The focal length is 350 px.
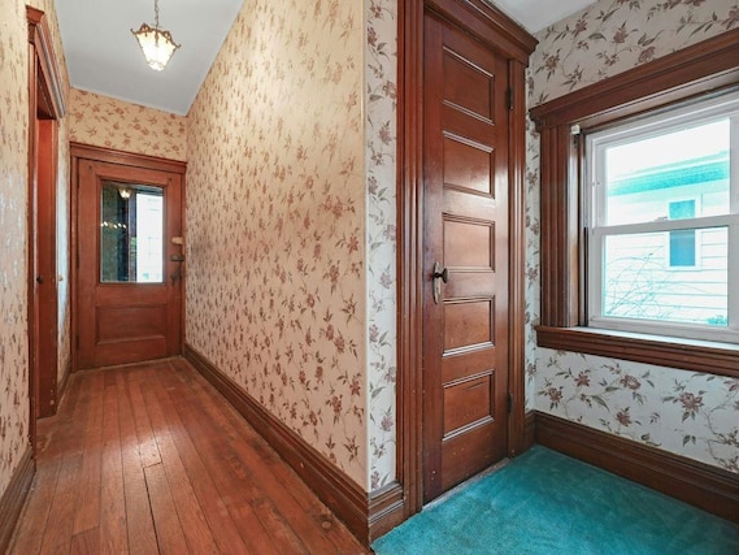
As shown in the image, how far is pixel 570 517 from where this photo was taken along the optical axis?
142cm

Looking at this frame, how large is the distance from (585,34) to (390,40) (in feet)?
3.99

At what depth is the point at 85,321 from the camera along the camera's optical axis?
130 inches

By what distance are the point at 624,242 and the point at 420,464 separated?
1.55 meters

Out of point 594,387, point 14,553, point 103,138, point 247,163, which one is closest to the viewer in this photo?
point 14,553

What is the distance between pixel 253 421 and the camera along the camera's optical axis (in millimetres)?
2112

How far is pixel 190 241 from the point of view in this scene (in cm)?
362

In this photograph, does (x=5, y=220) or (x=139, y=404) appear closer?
(x=5, y=220)

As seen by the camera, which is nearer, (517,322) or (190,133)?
(517,322)

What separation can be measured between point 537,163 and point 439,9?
3.23 ft

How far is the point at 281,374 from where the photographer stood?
1.85m

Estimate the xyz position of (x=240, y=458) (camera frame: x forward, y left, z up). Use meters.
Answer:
(1.79, 0.66, -0.92)

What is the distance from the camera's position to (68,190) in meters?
3.12

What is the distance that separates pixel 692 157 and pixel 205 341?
3.51 metres

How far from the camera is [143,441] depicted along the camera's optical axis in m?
1.94

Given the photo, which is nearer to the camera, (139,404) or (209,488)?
(209,488)

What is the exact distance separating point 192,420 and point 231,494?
91 centimetres

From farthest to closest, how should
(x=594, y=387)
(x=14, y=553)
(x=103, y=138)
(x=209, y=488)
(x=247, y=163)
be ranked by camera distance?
(x=103, y=138), (x=247, y=163), (x=594, y=387), (x=209, y=488), (x=14, y=553)

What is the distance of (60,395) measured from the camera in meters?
2.54

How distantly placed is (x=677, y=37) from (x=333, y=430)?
2249 millimetres

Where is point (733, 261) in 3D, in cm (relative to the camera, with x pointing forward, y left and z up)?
(154, -155, 7)

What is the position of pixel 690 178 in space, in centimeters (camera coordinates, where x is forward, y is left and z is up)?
(168, -150, 46)

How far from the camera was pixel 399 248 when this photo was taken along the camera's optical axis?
135 cm
